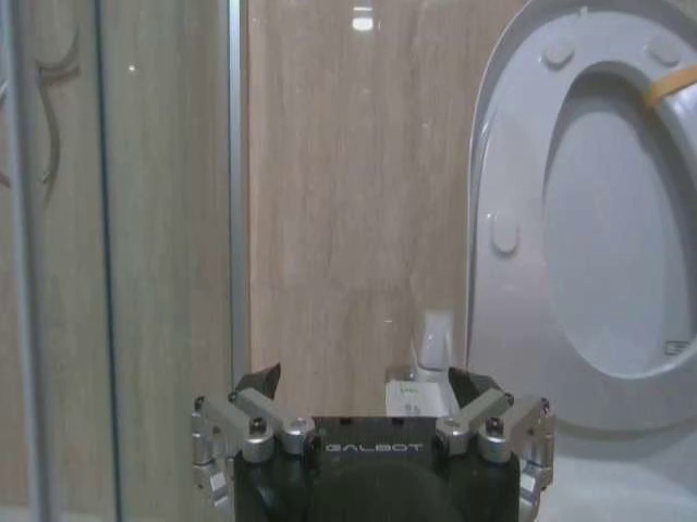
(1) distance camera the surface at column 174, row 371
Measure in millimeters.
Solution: 623 mm
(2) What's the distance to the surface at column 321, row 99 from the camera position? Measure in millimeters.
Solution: 772 mm
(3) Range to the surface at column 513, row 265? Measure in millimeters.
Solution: 416 mm
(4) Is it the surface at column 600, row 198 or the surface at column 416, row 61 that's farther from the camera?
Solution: the surface at column 416, row 61
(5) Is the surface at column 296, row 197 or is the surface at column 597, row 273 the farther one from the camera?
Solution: the surface at column 296, row 197
